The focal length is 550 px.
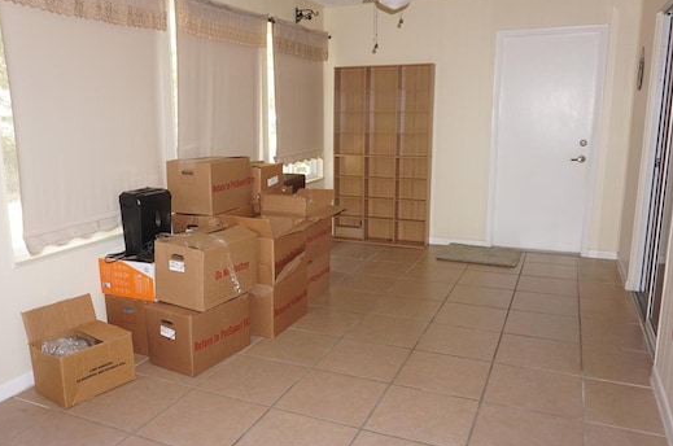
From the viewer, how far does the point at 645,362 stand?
3.06 m

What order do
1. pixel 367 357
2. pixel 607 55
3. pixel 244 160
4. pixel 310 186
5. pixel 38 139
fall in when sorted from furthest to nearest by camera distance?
pixel 310 186, pixel 607 55, pixel 244 160, pixel 367 357, pixel 38 139

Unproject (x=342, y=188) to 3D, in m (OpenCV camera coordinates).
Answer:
(0.07, -0.37, 6.00)

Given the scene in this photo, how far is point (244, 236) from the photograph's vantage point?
311 cm

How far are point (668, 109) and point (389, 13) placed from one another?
2789mm

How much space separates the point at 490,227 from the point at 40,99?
4.29m

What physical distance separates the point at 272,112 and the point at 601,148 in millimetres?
3017

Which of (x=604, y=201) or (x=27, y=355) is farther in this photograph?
(x=604, y=201)

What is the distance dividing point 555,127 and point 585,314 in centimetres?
214

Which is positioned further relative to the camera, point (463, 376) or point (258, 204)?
point (258, 204)

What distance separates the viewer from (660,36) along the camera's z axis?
3932 millimetres

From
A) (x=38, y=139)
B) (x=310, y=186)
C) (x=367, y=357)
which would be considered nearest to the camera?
(x=38, y=139)

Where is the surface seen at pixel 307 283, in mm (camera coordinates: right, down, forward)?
(-207, 434, 3936)

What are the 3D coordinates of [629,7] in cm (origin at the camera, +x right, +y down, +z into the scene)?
(252, -186, 485)

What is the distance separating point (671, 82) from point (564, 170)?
1505mm

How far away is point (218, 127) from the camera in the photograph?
13.3 feet

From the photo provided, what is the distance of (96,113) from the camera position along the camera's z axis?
2.96m

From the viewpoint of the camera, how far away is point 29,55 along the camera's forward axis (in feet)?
8.40

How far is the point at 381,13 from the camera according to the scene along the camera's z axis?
563 centimetres

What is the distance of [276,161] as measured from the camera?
5.04 metres

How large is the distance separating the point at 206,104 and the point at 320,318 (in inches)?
67.3

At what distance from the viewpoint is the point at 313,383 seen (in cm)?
280

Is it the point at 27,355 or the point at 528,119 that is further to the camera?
the point at 528,119
